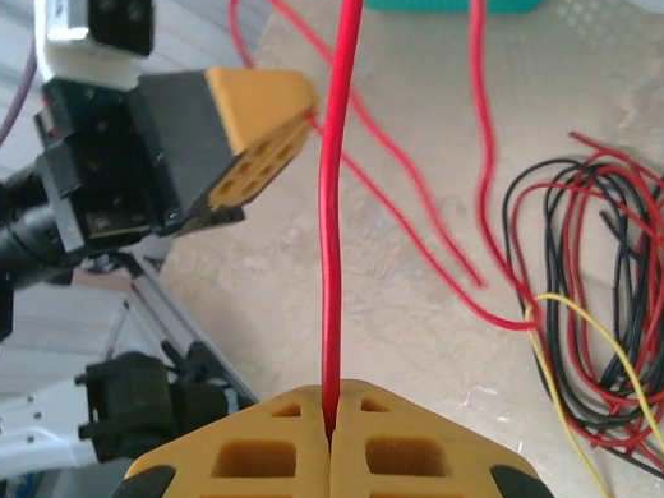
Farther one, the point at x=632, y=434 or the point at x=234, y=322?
The point at x=234, y=322.
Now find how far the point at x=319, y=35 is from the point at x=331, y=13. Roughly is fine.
Around 28 mm.
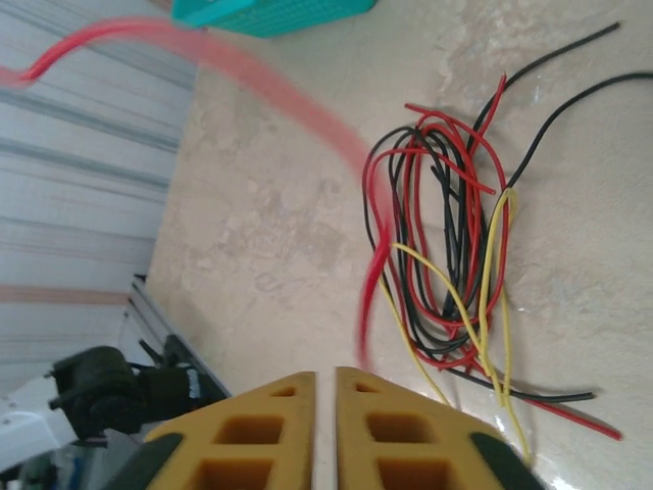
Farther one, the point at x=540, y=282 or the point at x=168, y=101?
The point at x=168, y=101.
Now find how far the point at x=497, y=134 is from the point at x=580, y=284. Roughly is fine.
Around 108 mm.
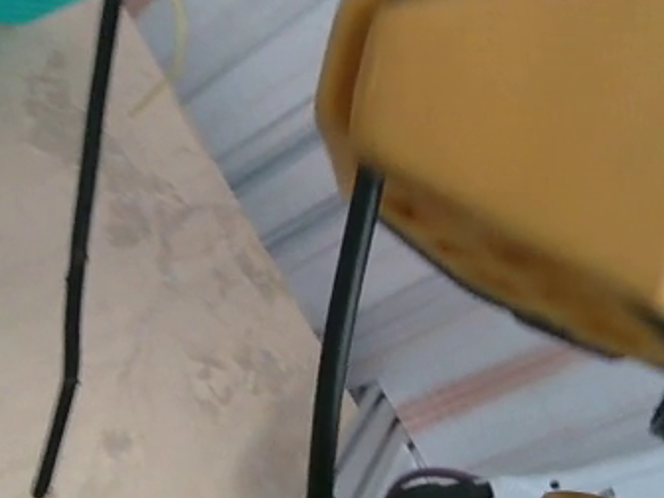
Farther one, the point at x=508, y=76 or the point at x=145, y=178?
The point at x=145, y=178.
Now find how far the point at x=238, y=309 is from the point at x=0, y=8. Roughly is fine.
Around 296 mm.
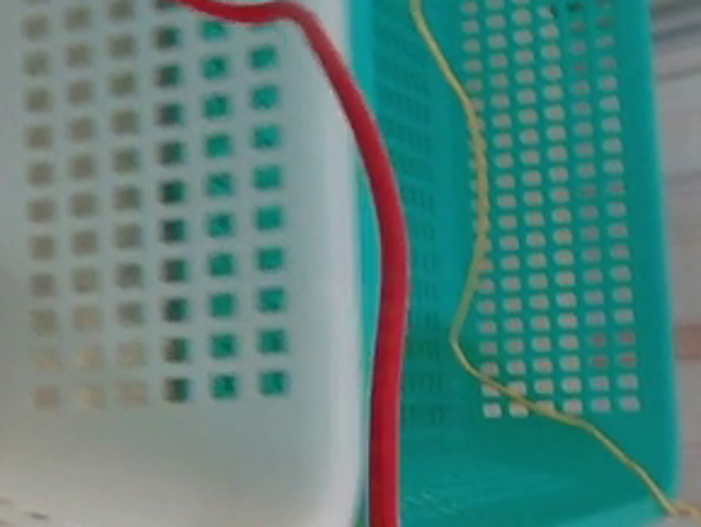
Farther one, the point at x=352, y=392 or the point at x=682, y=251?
The point at x=682, y=251.
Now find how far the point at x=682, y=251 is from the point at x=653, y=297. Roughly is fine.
Around 239 mm.
